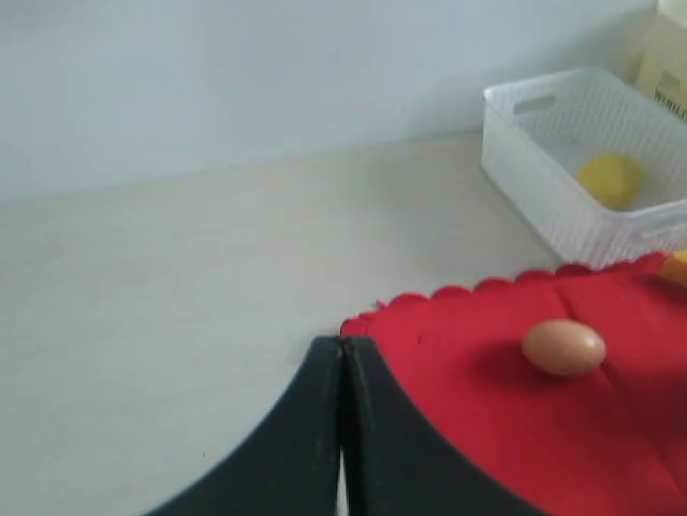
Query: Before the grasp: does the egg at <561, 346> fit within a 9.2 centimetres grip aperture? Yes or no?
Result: yes
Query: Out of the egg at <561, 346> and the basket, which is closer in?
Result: the egg
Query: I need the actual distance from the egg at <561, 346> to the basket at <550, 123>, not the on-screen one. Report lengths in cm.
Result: about 31.2 centimetres
